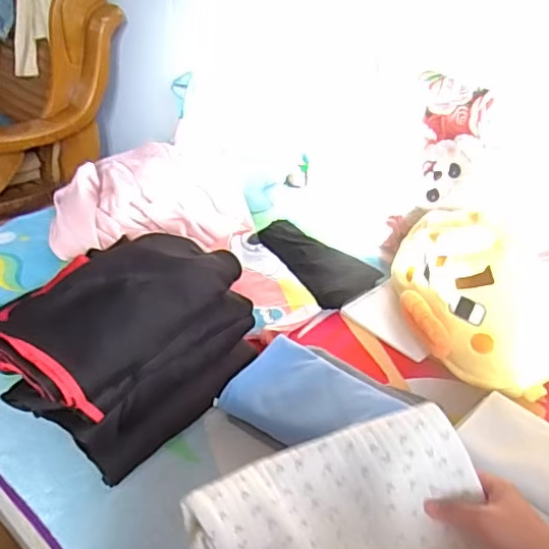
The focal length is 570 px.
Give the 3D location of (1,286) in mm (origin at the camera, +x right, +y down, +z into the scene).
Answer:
(-513, 25, 1092)

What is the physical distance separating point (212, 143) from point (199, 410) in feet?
2.226

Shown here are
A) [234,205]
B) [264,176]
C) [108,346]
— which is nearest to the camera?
[108,346]

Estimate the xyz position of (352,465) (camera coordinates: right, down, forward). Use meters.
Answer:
(0.074, 0.181, 0.523)

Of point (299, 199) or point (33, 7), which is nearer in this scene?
point (299, 199)

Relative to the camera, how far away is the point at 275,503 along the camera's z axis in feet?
1.623

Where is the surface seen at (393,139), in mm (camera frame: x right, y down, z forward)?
(287, -324, 1371)

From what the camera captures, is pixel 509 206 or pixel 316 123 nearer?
pixel 509 206

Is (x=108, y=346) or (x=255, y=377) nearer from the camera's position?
(x=108, y=346)

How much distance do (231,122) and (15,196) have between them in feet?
2.508

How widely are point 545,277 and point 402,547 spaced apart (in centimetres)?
58.1

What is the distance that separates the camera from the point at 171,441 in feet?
2.570

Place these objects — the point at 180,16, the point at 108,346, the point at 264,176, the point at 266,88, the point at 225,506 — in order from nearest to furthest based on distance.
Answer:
the point at 225,506 < the point at 108,346 < the point at 264,176 < the point at 266,88 < the point at 180,16

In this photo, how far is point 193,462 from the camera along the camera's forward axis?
757 mm

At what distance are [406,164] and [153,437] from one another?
894mm

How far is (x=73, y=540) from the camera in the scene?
68.5 centimetres

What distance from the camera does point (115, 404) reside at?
0.687m

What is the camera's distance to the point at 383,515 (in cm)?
49.0

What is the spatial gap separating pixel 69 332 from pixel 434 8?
1095 mm

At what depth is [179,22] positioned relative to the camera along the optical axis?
5.293ft

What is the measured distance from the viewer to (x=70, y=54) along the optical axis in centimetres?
162.5

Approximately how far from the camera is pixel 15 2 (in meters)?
1.758

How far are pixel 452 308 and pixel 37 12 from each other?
4.977 feet
